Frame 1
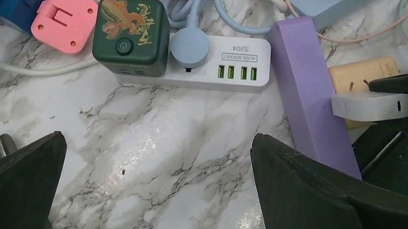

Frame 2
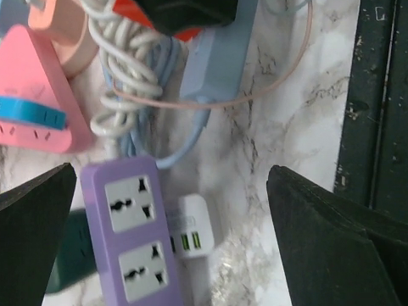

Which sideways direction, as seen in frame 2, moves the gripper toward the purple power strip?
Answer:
left
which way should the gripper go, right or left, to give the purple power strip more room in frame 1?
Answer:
left
